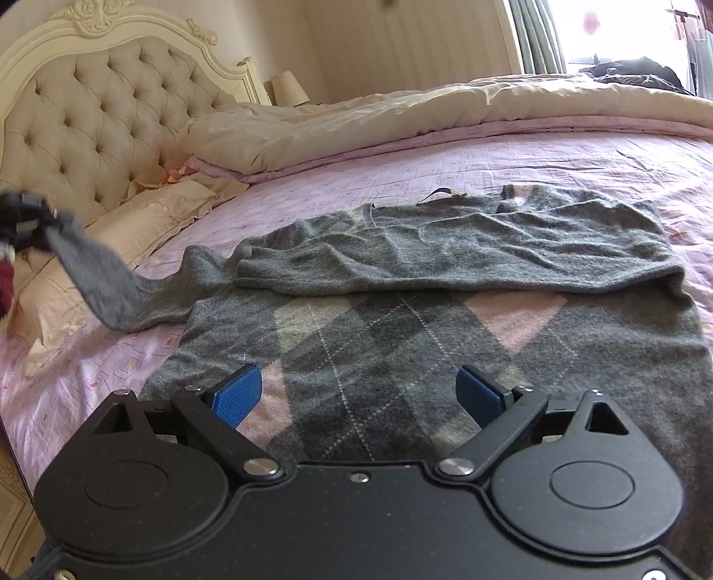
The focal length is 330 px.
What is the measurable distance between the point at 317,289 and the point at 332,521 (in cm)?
22.3

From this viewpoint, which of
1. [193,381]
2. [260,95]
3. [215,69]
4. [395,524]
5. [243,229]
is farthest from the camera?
[260,95]

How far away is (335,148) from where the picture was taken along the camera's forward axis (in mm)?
731

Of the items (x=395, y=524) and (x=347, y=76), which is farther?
(x=347, y=76)

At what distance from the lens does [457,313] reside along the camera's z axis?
0.20m

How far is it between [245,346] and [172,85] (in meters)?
1.32

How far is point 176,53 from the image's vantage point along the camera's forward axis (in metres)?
0.97

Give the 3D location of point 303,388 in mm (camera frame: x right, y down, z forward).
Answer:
(-34, 57, 189)

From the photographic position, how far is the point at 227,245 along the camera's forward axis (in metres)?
0.45

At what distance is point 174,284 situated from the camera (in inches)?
14.69

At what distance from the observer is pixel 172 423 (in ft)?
0.26

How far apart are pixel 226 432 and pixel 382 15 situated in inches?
97.68

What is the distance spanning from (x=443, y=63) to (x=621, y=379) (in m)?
2.21

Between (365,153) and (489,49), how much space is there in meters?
1.57

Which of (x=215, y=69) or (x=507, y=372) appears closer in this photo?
(x=507, y=372)

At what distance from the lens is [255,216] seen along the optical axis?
0.54m

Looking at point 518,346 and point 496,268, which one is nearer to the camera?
point 518,346

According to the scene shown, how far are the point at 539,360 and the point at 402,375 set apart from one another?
0.246 feet

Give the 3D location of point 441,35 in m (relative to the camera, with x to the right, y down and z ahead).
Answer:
(0.507, -1.605, 1.580)

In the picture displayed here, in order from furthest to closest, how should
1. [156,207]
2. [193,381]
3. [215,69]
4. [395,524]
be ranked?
[215,69] > [156,207] > [193,381] > [395,524]

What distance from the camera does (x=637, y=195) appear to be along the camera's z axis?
0.874 ft

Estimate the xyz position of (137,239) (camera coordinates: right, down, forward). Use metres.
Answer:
(-0.504, -0.118, 0.624)

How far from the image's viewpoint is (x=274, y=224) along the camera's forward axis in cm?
46.6
